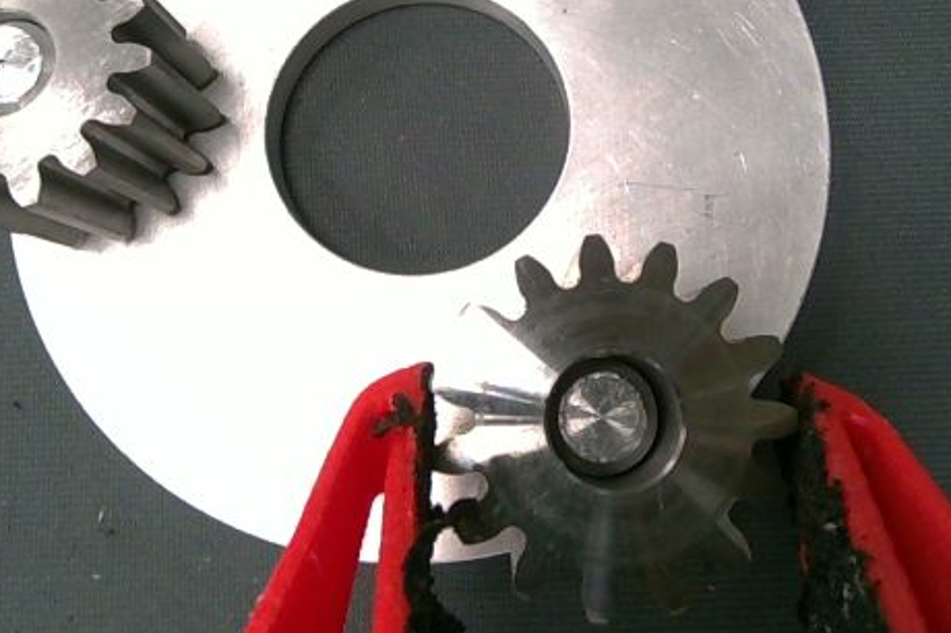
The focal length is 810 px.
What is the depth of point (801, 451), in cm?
8.8
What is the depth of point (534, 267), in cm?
9.2
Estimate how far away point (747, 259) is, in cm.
12.8
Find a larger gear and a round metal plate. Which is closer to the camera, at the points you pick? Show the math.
Larger gear: at (610, 437), depth ≈ 8.4 cm
Round metal plate: at (216, 340), depth ≈ 12.5 cm
Depths: 8.4 < 12.5
Answer: larger gear
